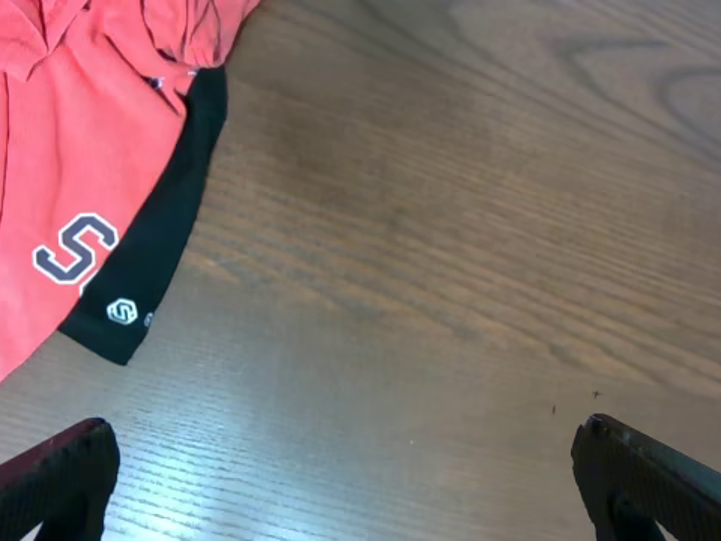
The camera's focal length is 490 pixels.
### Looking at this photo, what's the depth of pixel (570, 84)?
40.4cm.

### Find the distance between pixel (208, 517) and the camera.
33.0cm.

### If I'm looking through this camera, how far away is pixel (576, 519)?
38.0cm.

